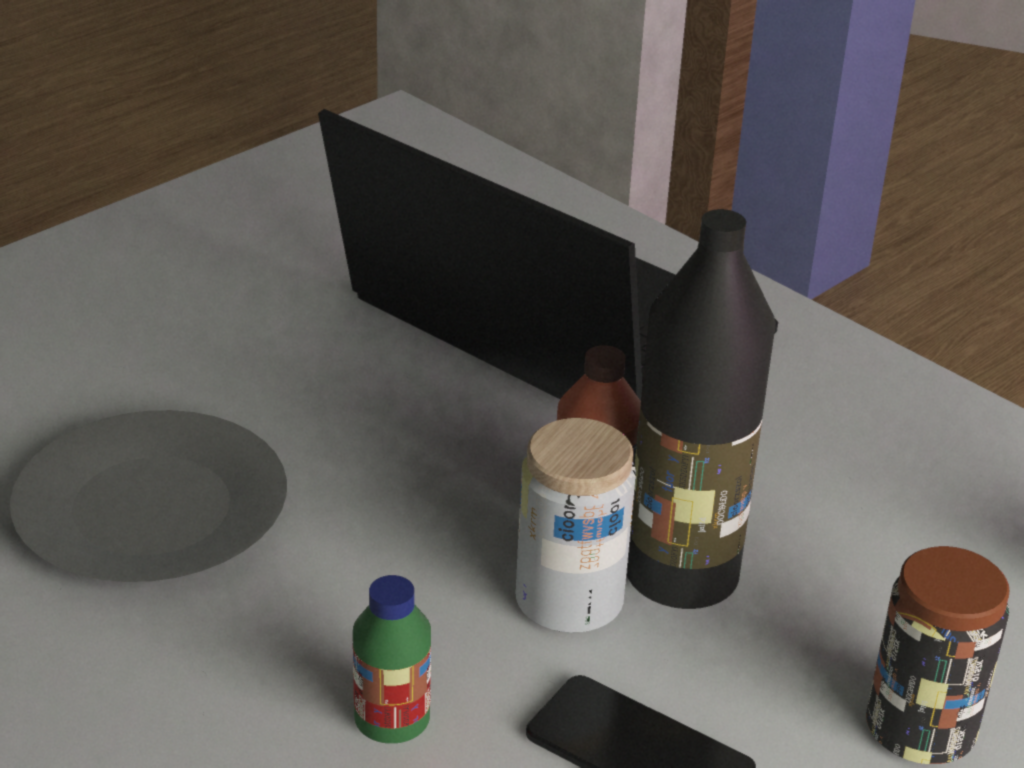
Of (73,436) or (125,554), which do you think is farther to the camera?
(73,436)

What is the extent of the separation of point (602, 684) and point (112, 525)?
1.339ft

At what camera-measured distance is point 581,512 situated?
1276 millimetres

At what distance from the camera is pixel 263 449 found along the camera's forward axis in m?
1.488

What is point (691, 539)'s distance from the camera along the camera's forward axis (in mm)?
1335

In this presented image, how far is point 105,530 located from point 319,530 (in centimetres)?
16.5

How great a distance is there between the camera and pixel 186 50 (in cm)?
397.9

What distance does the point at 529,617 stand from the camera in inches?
53.21

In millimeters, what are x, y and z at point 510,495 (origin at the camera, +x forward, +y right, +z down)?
(1478, -1, 90)

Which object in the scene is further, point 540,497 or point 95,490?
point 95,490

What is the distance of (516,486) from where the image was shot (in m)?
1.487

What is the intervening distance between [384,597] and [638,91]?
143.1 centimetres

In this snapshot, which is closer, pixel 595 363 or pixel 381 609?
pixel 381 609

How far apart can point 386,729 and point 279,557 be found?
21.1 centimetres

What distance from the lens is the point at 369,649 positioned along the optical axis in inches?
47.62

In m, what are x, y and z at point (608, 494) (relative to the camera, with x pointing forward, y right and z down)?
(1.278, 0.067, 0.077)

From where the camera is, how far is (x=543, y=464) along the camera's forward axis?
127.7 centimetres
